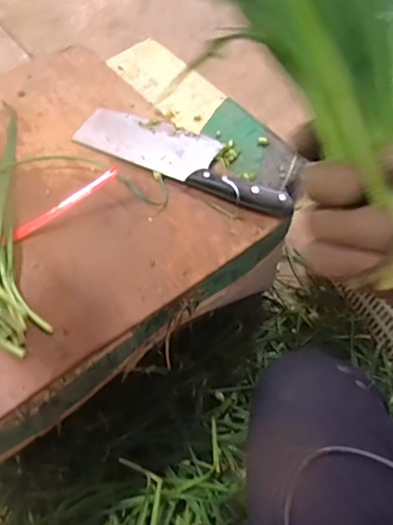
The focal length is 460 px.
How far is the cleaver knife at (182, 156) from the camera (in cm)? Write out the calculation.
Opposite edges: (86, 119), (293, 199)
Real span parallel to the image plane ≈ 26.7 cm
Span in the image = √((293 − 86)² + (199 − 119)²) = 222 px
Depth = focal length × real span ÷ span in the image = 460 × 26.7 ÷ 222 = 55.3 cm
